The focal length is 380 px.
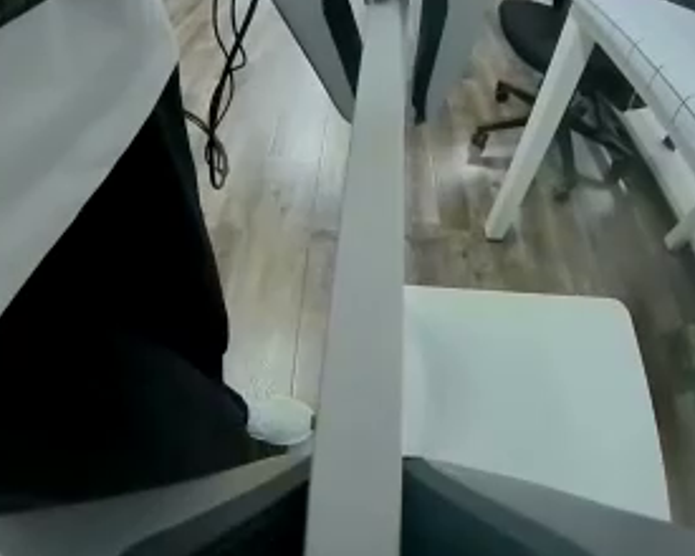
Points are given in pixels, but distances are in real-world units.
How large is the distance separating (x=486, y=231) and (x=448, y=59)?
3.300ft

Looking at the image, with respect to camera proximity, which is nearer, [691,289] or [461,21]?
[461,21]

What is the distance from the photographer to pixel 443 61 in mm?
183

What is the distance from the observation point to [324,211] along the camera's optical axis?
1.197 metres

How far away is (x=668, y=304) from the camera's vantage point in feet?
3.249

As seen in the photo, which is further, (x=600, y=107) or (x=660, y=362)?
(x=600, y=107)

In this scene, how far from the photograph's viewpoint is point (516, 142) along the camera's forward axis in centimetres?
136.7

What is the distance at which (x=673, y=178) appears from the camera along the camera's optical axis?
1.141 m

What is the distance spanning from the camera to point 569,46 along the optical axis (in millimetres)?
597

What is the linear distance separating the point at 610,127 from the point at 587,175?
381 mm

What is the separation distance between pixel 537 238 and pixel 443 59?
1.094 m

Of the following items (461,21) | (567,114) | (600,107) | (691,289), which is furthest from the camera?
(600,107)

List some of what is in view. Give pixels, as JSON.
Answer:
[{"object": "rail", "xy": [365, 322]}]

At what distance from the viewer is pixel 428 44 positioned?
7.07 inches

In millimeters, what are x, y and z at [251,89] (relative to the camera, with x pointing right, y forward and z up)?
(-429, 1565, 826)

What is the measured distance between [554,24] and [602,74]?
30.7cm

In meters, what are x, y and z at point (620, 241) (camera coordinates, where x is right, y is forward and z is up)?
(0.923, 1.114, 0.125)

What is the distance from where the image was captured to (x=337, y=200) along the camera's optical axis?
3.976 feet
